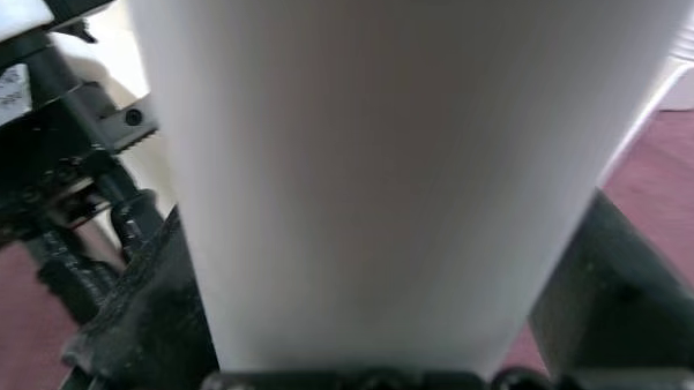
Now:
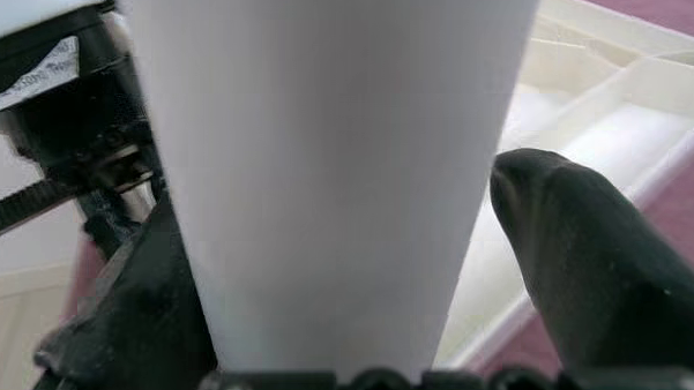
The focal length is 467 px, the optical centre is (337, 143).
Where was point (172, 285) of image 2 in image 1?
on the gripper
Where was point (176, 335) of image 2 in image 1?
on the gripper
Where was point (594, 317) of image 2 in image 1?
on the gripper
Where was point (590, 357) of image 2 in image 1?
on the gripper
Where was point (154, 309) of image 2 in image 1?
on the gripper
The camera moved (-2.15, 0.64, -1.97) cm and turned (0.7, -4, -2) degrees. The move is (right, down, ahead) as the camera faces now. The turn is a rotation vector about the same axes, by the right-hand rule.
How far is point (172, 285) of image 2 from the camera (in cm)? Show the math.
In image 1: it moves with the camera, so can't triangulate
Estimated depth ≈ 6.3 cm
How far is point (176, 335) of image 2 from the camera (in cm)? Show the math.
In image 1: it moves with the camera, so can't triangulate
Estimated depth ≈ 6.1 cm
